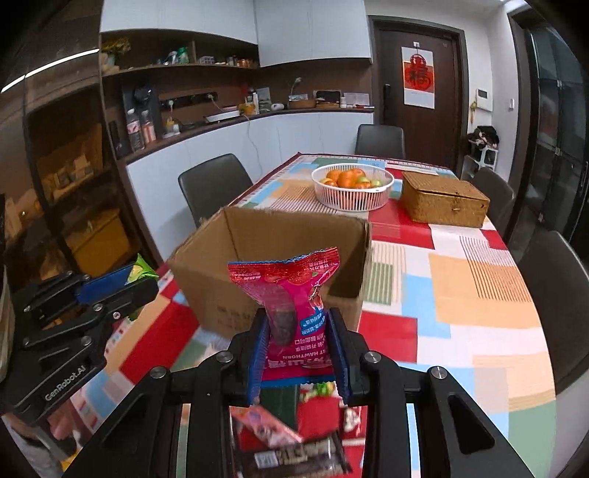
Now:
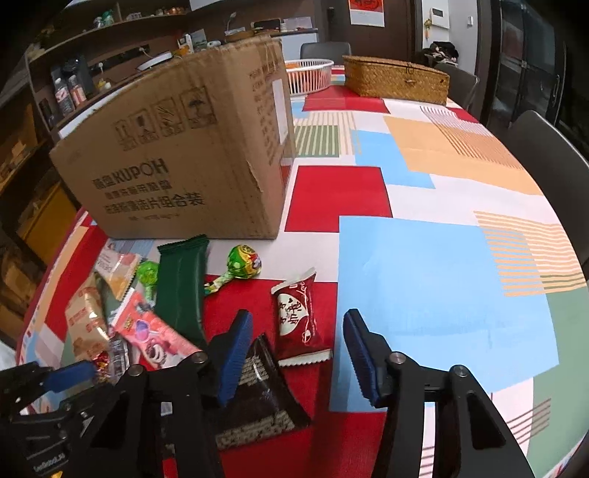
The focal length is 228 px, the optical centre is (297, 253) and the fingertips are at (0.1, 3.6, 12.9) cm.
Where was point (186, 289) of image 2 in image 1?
[287, 395]
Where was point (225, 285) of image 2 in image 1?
[312, 398]
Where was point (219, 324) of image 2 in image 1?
[310, 423]
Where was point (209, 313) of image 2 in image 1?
[302, 414]
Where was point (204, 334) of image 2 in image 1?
[298, 425]
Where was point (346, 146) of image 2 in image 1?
[397, 291]
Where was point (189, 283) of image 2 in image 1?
[290, 392]
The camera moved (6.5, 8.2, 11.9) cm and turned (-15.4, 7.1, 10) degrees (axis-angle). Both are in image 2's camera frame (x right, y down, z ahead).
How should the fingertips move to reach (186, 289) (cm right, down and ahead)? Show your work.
Match in image 1: (287, 395)
Lens distortion: too large to triangulate
Estimated depth ≈ 15.4 cm
Right of the camera ≈ -8.4 cm
Down from the camera ≈ 2.7 cm
Offset = (right, down, depth) - fingertips = (-8.4, 2.7, 15.4) - (0.1, 3.6, 12.9) = (-8.5, -0.9, 2.5) cm
Between the fingers? no
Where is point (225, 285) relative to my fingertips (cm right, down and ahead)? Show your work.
Match in image 1: (312, 398)
Lens distortion: too large to triangulate
Estimated depth ≈ 17.1 cm
Right of the camera ≈ -5.7 cm
Down from the camera ≈ 2.5 cm
Offset = (right, down, depth) - fingertips = (-5.7, 2.5, 17.1) - (0.1, 3.6, 12.9) = (-5.8, -1.1, 4.2) cm
Between the fingers? no
